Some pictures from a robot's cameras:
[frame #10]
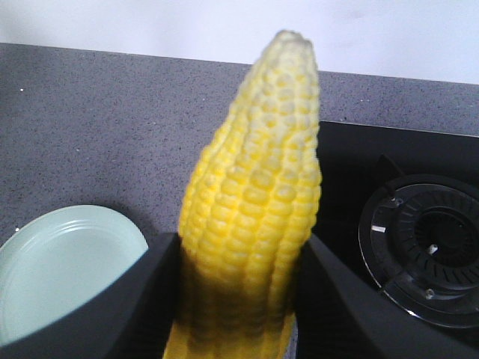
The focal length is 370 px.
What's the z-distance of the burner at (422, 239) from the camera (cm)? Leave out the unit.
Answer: 41.7
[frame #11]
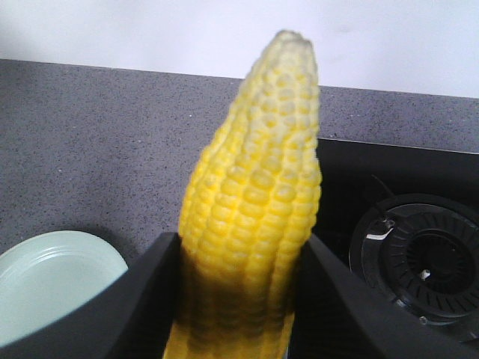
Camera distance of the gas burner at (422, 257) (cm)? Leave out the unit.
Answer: 40.3
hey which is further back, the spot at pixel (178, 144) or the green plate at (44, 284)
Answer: spot at pixel (178, 144)
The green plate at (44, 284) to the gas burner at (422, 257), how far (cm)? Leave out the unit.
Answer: 42.3
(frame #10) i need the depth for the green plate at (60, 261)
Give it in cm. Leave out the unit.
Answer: 44.3
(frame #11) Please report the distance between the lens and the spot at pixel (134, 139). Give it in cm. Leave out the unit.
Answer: 55.0
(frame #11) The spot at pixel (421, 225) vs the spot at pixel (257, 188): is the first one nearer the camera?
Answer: no
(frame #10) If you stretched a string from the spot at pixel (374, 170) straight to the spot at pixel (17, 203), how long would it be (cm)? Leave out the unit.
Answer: 47.6
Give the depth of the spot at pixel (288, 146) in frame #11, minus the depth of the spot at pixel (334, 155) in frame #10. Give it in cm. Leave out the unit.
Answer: -40.7
